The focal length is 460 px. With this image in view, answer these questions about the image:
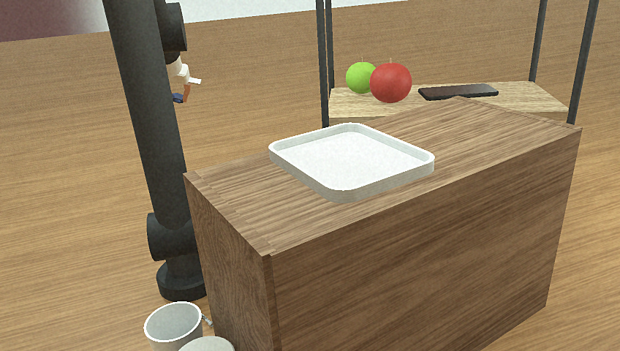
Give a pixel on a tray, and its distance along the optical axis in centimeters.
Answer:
(350,161), 54.3 centimeters

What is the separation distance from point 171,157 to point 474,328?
0.501 metres

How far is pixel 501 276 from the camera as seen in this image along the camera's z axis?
613 millimetres

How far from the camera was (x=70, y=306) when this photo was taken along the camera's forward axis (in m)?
0.794

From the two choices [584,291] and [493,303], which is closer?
[493,303]

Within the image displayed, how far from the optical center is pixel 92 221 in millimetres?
1062

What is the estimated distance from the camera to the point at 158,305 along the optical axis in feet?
2.572

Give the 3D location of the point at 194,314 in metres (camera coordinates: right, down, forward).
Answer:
(-0.160, 0.193, 0.630)

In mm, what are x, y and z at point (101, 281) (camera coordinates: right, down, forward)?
(-390, 199, 853)

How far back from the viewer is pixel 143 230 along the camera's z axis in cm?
101.0

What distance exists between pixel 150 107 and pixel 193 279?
1.014 ft

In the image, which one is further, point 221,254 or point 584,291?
point 584,291

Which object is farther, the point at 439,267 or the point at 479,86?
the point at 479,86

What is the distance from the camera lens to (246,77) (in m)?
2.277

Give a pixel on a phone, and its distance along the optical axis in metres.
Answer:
[458, 90], 0.908 metres

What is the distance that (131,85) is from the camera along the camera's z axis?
63.8 cm

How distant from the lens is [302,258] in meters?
0.404

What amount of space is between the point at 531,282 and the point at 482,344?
0.383 feet

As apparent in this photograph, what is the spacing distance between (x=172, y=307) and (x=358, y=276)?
0.310 meters
